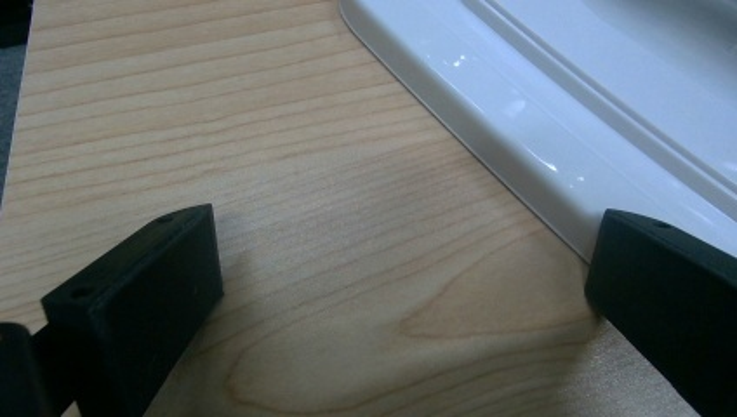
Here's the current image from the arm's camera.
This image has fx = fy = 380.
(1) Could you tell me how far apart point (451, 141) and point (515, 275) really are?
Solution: I get 4.4 cm.
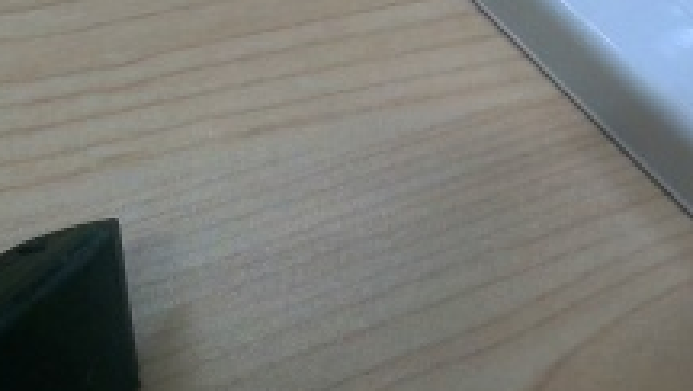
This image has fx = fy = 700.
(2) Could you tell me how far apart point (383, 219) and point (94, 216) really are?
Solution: I get 4.4 cm.
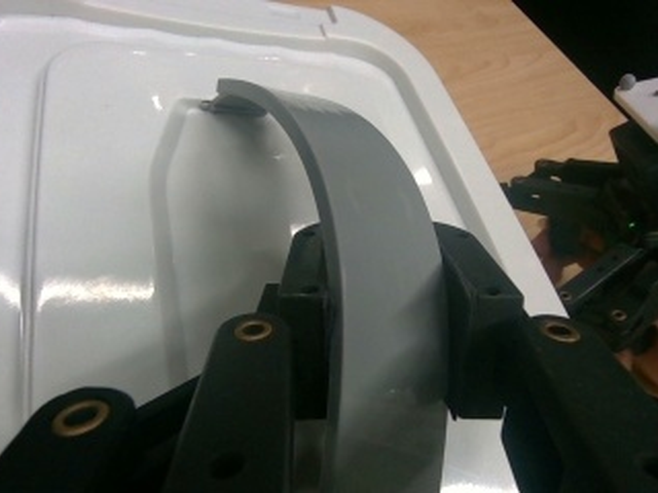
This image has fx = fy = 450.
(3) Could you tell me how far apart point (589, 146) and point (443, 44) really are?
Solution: I get 17.9 cm.
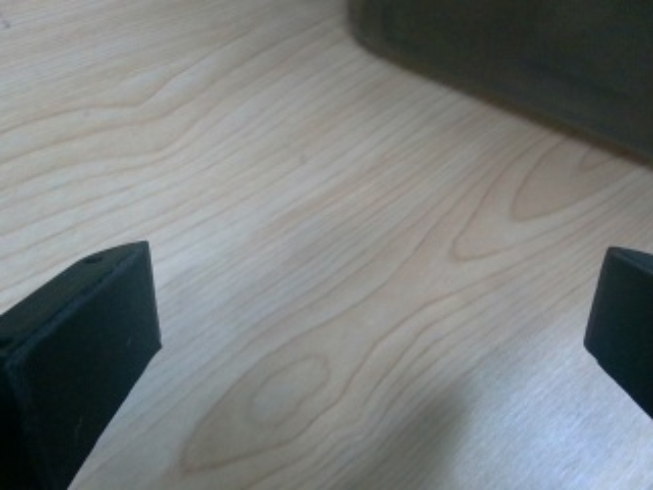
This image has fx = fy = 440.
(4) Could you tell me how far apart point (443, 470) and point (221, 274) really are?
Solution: I get 8.3 cm.
